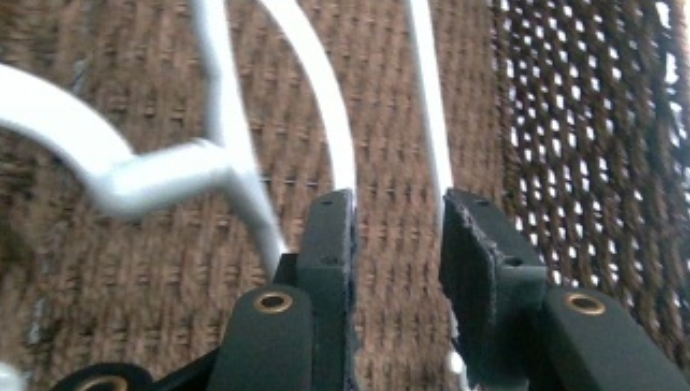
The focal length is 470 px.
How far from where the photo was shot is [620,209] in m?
0.227

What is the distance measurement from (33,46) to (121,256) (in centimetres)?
8.5

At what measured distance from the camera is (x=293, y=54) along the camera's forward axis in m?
0.247

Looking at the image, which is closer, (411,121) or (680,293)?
(680,293)

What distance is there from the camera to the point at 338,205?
0.104 m

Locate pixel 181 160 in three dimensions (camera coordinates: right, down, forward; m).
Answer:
(-0.037, -0.008, 0.107)

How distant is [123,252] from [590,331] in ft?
0.591

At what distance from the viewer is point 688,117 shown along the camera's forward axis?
0.664ft

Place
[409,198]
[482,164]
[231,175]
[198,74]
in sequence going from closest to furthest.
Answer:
[231,175] → [198,74] → [409,198] → [482,164]

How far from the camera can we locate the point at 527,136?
29.0cm

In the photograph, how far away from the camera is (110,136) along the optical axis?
9.9cm

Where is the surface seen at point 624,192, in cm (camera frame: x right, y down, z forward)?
(13.8, -0.2, 22.6)

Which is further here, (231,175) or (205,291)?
(205,291)

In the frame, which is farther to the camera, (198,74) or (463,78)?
(463,78)

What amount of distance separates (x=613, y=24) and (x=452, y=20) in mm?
99

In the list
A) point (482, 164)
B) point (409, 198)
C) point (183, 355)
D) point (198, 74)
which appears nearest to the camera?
point (183, 355)

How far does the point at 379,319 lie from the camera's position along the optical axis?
23.9cm

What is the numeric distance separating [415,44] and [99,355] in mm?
233

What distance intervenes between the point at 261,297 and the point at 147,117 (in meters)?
0.164

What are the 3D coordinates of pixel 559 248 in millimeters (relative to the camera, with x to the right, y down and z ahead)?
(120, 29, 256)

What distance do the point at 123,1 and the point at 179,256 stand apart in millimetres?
118

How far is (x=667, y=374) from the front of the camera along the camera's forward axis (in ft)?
0.180

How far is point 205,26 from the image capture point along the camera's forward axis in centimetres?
12.4
